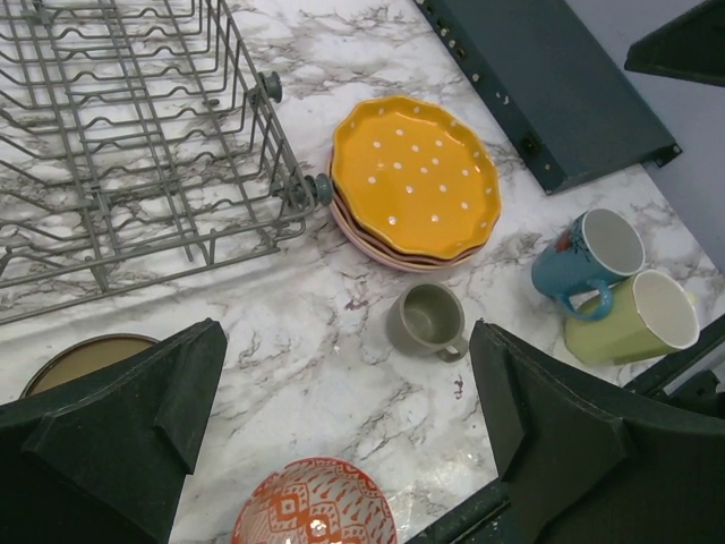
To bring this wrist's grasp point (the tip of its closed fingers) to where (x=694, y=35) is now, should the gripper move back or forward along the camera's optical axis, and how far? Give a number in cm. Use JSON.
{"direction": "forward", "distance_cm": 5.7}

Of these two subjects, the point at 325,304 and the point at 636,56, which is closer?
the point at 636,56

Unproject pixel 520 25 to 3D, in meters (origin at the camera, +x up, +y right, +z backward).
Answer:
(0.400, 0.245, -0.698)

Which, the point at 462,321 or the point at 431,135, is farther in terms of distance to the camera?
the point at 431,135

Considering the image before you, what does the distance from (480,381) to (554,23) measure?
2.624ft

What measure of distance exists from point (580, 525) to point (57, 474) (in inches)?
3.56

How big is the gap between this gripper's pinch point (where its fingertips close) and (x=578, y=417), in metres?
0.084

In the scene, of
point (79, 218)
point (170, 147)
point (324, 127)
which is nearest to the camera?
point (79, 218)

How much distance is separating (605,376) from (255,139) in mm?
489

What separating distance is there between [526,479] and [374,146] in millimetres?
418

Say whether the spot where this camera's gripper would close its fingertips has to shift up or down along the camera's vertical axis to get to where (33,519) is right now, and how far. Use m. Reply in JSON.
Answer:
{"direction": "down", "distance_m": 0.019}

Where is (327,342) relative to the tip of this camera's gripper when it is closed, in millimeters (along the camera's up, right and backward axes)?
(-43, -30, -275)

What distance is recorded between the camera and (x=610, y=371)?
0.526m

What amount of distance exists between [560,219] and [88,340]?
1.847 ft

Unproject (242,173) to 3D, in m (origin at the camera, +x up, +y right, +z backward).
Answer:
(0.110, -0.131, -0.469)

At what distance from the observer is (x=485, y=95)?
2.124 feet

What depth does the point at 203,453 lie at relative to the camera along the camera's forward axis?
13.83 inches

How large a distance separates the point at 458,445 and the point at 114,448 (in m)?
0.387

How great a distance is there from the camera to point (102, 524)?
0.277 ft

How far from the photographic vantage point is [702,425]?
6.4 cm

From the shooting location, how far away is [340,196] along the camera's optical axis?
1.455ft

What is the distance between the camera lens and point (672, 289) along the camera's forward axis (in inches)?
17.83

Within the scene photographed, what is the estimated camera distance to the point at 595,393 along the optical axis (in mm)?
85

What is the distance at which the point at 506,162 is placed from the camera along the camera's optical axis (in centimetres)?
61.8

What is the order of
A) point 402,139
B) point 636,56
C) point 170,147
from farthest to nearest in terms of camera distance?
point 402,139
point 170,147
point 636,56

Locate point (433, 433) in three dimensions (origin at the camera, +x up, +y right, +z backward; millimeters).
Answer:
(-148, 64, -422)

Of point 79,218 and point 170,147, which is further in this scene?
point 170,147
